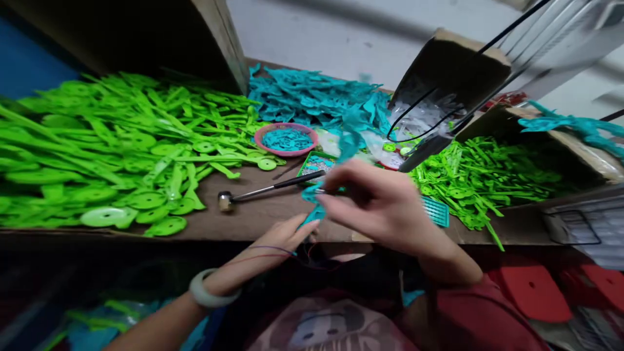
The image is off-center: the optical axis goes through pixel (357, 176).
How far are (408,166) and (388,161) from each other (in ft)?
0.44

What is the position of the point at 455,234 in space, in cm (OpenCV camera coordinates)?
(29.0, 22.8, 46.3)

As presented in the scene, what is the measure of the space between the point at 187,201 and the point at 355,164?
0.44 metres

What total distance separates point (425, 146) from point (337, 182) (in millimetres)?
261

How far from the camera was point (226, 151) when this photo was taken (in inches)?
16.59

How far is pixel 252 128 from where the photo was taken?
48.7 centimetres

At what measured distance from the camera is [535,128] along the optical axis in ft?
1.28

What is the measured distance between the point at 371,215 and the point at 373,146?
418 mm

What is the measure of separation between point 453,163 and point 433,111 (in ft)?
1.06

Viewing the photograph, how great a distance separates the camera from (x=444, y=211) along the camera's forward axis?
479mm

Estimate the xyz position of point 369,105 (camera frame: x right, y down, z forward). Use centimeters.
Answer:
(4.9, -35.2, 60.3)

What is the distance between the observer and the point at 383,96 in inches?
27.80

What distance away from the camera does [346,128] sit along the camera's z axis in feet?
1.75

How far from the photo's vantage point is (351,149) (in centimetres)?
27.0

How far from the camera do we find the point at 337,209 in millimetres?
120

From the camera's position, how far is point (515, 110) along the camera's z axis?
498 mm

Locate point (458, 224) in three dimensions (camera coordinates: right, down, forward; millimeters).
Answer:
(312, 199, 485)

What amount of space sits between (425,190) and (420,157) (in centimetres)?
22.0
